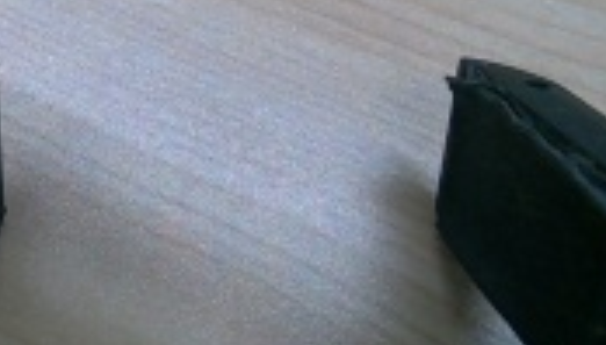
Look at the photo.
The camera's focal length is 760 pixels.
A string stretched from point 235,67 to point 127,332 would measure 43 millimeters.
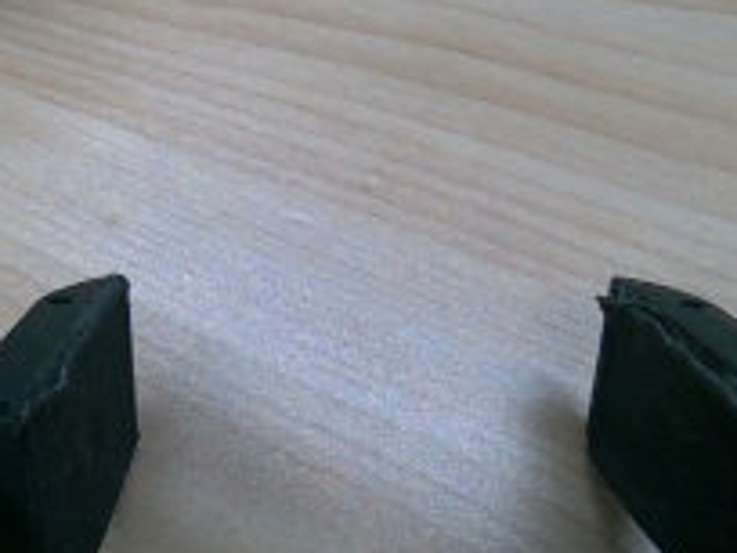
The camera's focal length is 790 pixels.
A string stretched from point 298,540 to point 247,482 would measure 10 millimeters.
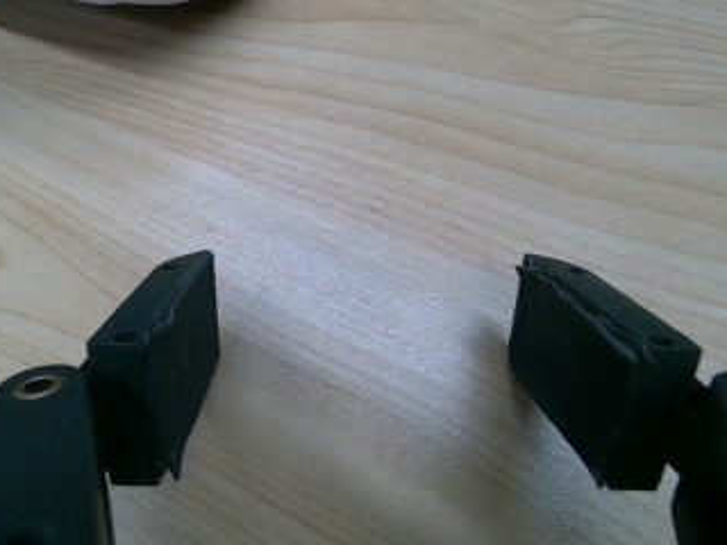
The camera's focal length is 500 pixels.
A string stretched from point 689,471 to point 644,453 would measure 5 millimeters.
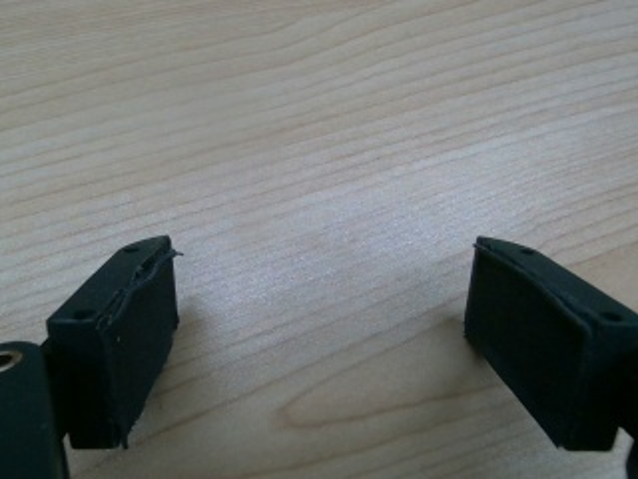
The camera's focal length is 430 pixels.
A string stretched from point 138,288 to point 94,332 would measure 13 millimeters.
